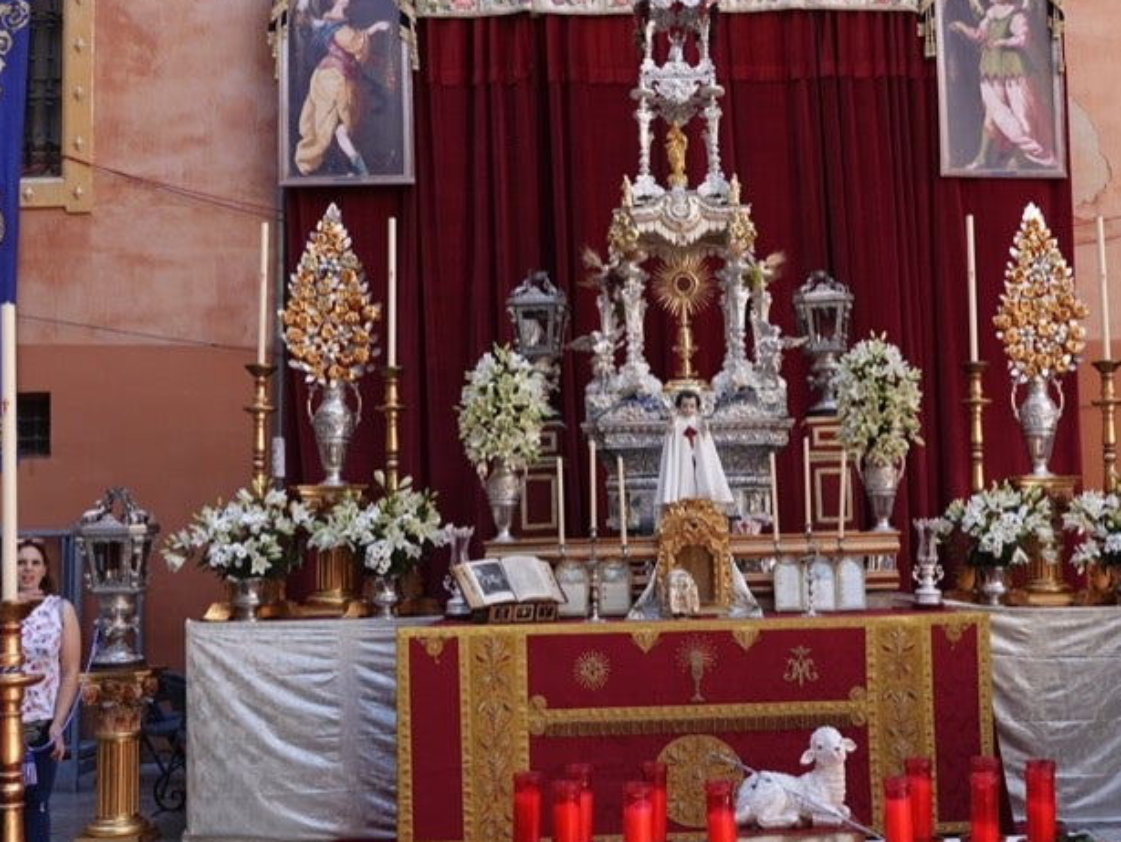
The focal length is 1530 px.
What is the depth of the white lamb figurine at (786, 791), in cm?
409.0
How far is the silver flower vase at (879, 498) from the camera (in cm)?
784.4
